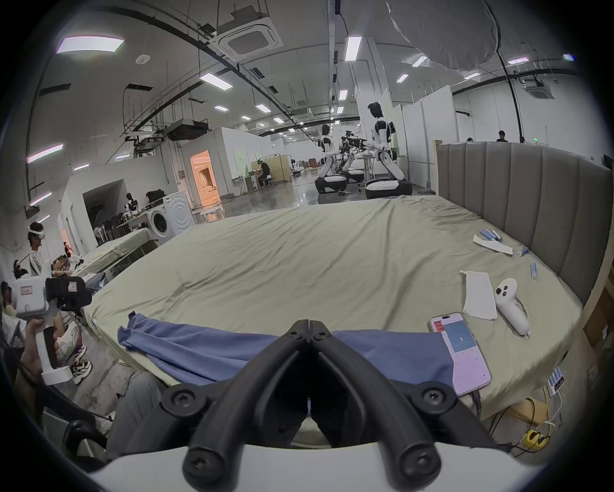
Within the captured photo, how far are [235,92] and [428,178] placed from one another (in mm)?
8120

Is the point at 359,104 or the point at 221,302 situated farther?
the point at 359,104

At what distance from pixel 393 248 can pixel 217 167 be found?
8145 millimetres

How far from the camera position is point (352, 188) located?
4096 millimetres

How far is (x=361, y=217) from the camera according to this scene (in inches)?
31.67

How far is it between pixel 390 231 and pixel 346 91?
7688mm

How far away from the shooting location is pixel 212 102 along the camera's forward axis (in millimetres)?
5927

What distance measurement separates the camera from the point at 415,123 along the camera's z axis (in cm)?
268.5

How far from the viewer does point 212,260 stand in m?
0.648

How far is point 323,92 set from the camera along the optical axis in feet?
20.480

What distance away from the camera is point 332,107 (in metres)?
6.677

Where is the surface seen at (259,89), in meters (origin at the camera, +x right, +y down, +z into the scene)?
(-1.624, -5.373, 4.601)

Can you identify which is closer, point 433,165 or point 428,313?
point 428,313

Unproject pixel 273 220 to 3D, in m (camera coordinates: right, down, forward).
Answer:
(-0.187, -0.143, 0.998)

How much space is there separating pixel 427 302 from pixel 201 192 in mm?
8883

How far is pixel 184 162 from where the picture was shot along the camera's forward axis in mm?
6578

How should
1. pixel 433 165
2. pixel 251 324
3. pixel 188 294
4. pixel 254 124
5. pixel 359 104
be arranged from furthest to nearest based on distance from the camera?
pixel 254 124 → pixel 359 104 → pixel 433 165 → pixel 188 294 → pixel 251 324

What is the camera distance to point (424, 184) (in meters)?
3.043

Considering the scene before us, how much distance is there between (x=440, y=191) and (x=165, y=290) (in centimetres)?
151.0

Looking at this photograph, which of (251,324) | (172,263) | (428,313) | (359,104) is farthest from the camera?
(359,104)

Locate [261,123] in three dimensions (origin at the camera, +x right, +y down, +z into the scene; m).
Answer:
(-2.118, -5.706, 7.113)

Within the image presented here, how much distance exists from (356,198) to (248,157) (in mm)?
6579
